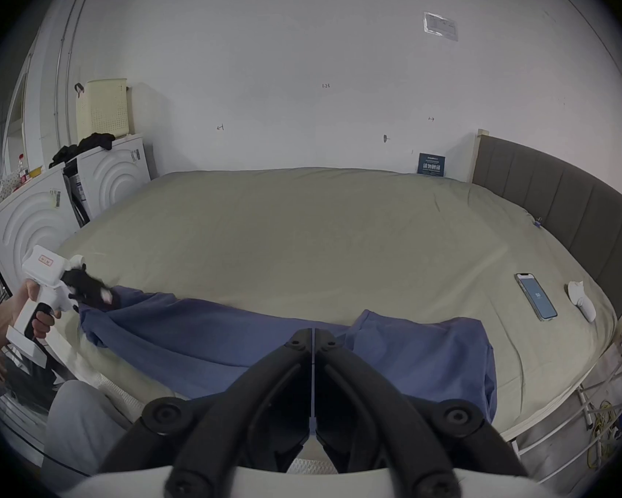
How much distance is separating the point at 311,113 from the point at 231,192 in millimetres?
641

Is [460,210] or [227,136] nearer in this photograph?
[460,210]

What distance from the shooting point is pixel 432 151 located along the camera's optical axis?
0.995 m

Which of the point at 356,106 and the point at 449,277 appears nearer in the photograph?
the point at 449,277

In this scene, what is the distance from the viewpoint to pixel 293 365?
0.244 ft

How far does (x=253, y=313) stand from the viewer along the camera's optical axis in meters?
0.286

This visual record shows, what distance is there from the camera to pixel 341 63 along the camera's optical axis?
2.608ft

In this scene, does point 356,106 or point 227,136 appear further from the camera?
point 227,136

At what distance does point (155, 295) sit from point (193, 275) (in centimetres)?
8.7

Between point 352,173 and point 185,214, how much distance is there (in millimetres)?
753

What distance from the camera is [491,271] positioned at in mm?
351

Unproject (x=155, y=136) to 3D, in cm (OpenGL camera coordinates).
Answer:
(-112.5, 78.8, -108.0)

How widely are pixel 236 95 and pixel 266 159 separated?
441mm

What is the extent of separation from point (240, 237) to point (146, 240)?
297mm

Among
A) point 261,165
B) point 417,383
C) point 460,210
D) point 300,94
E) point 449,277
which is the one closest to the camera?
point 417,383

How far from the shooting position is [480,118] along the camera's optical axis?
2.659 feet

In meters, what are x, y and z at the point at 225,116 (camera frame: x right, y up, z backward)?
(-0.512, 0.777, -1.006)

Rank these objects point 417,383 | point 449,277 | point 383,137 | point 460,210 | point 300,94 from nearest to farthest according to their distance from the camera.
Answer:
point 417,383 < point 449,277 < point 460,210 < point 300,94 < point 383,137

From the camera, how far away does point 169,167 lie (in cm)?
120.8

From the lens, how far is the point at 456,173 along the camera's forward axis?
104.1cm

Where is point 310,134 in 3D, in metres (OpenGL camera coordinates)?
(-0.004, 0.630, -1.042)

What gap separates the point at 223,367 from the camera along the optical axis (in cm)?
20.5

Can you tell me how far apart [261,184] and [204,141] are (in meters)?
0.689
